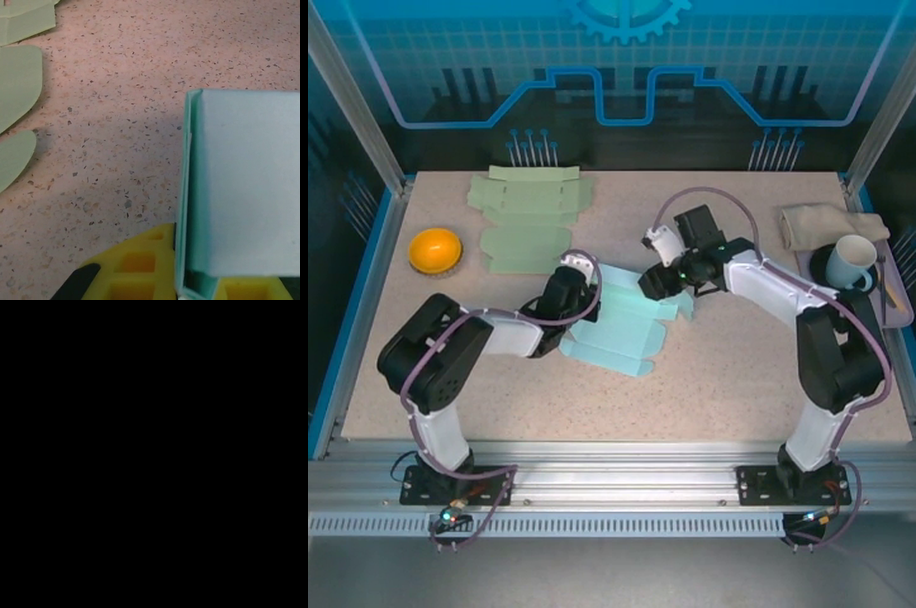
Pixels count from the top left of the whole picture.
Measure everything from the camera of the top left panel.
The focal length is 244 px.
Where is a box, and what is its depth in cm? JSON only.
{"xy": [283, 181], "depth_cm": 4.8}
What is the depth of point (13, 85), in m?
0.18
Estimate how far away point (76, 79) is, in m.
0.19
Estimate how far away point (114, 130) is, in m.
0.17
